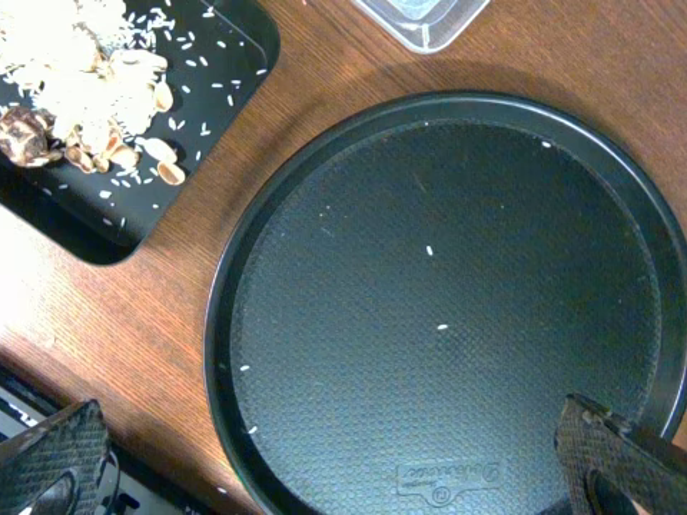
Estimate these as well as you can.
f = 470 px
deeper object, the small embossed stamp near (450, 472) vs the spot at pixel (181, 66) ... the small embossed stamp near (450, 472)
the round black serving tray near (349, 215) distance from lens ... 331mm
d(the round black serving tray near (349, 215), the spot at pixel (239, 406)) ... 161mm
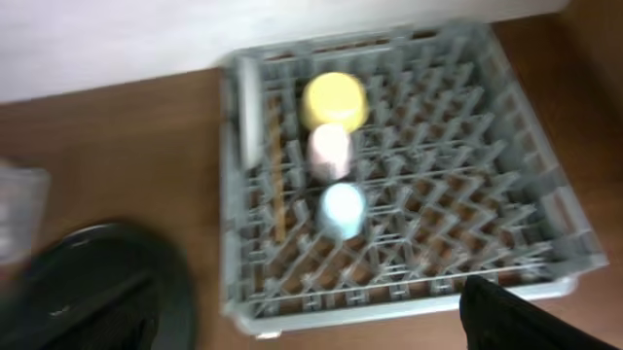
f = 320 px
the rack near (506, 175) distance from lens ... 538mm
d(the rack near (506, 175), the spot at pixel (576, 125)) ... 190mm
